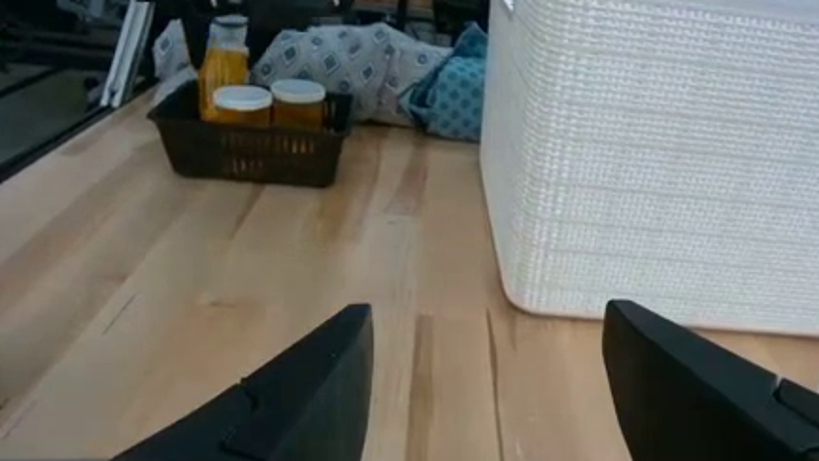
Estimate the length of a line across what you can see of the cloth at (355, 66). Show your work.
True size: about 14.2 cm
Opposite edges: (275, 38), (410, 86)
Size in the image = sqrt((410 - 275)^2 + (86 - 38)^2) = 143 px
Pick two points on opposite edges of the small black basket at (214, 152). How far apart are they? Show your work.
True size: about 14.3 cm
Opposite edges: (158, 126), (342, 143)
Size in the image = sqrt((342 - 158)^2 + (143 - 126)^2) = 185 px
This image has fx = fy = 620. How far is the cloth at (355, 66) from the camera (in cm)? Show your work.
Distance from the camera = focal length * true size / size in the image = 620 * 14.2 / 143 = 61.6 cm
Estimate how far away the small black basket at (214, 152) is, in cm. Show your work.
Distance from the camera = focal length * true size / size in the image = 620 * 14.3 / 185 = 47.9 cm
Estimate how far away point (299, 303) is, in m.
0.38
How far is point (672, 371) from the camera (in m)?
0.08
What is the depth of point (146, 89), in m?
0.68
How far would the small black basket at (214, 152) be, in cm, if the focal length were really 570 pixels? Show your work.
Distance from the camera = focal length * true size / size in the image = 570 * 14.3 / 185 = 44.1 cm
